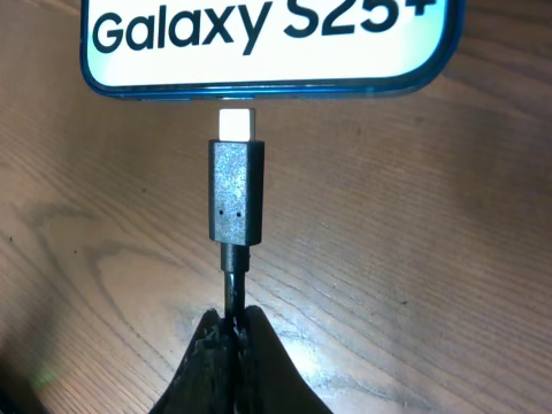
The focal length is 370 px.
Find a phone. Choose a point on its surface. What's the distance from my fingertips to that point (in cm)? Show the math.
Where the fingertips would meet: at (222, 342), depth ≈ 9.5 cm
Phone: at (171, 50), depth ≈ 7.9 cm
Ahead = object depth − fingertip depth = 7.9 − 9.5 = -1.6 cm
Right of the fingertips ≈ -1.1 cm
Down from the fingertips ≈ -6.8 cm
Distance = √(ahead² + right² + down²) = √((-1.6)² + (-1.1)² + (-6.8)²) = 7.1 cm
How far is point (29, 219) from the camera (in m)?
0.394
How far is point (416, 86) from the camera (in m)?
0.066
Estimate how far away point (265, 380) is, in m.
0.062
